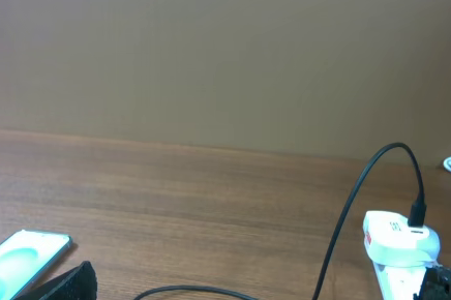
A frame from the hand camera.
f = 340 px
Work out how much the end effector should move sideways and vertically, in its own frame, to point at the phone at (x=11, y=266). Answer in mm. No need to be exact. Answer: 246 millimetres left; 161 millimetres down
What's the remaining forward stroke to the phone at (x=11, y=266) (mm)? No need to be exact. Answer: 182 millimetres
